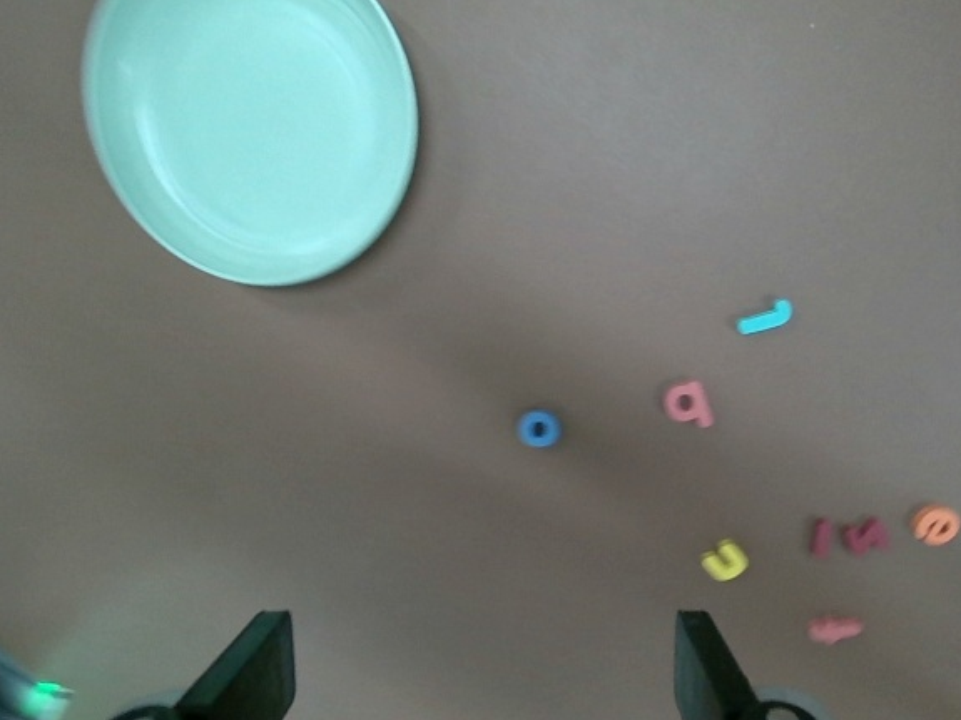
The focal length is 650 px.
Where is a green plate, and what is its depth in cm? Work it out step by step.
Position in the image: (251, 101)
Opposite edges: (89, 128), (416, 128)
Size in pixels = 416 - 89 = 327 px
Physical size: about 19.7 cm
Distance = focal length * physical size / size in pixels = 650 * 19.7 / 327 = 39.2 cm
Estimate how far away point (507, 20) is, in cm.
37.4
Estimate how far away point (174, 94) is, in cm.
39.2
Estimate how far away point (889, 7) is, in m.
0.357
